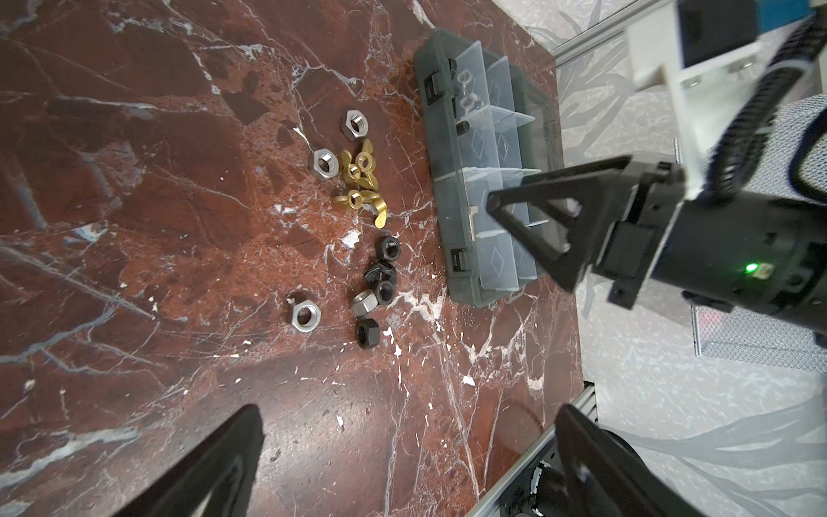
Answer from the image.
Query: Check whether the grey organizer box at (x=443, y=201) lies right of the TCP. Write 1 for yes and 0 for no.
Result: 1
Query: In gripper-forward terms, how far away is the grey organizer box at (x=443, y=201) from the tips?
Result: Something like 28.1cm.
